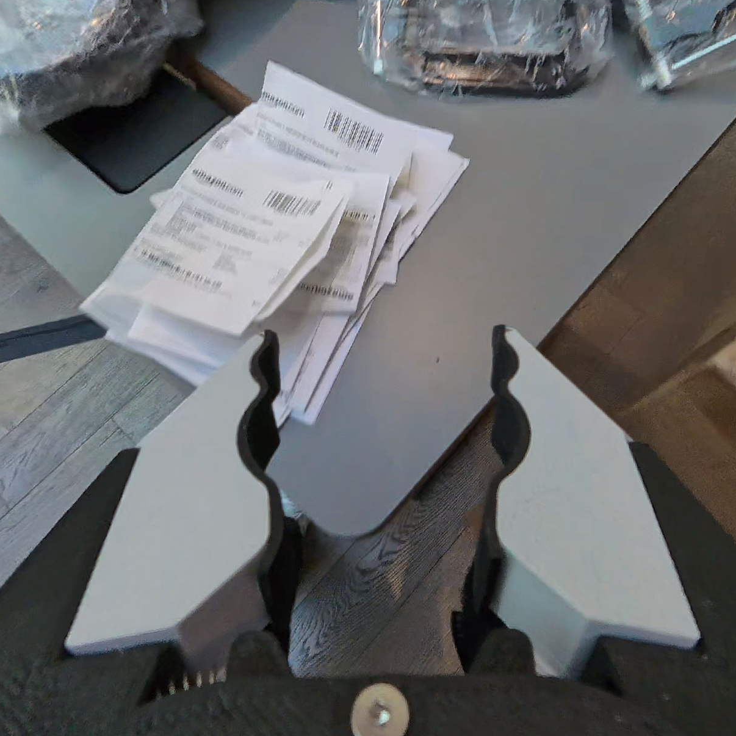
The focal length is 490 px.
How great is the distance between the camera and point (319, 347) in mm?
279

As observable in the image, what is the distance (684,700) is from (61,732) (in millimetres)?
68

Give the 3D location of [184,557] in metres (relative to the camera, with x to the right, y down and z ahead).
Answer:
(-0.026, 0.027, 0.072)

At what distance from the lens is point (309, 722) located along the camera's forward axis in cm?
4.9

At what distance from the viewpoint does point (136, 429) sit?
125.2 centimetres

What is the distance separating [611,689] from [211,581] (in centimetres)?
5.2

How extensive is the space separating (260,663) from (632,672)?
44mm

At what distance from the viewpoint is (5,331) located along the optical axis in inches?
54.48

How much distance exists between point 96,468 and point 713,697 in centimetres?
138.3

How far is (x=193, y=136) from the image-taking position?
352 mm

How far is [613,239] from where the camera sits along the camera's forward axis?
295 millimetres

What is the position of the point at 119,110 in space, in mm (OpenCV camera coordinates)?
(-180, -186, 367)

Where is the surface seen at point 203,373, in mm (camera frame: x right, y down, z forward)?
(-93, 4, 282)

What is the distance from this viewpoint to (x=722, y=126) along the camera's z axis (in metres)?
0.317

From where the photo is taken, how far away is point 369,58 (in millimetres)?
357

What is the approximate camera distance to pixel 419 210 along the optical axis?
312 millimetres
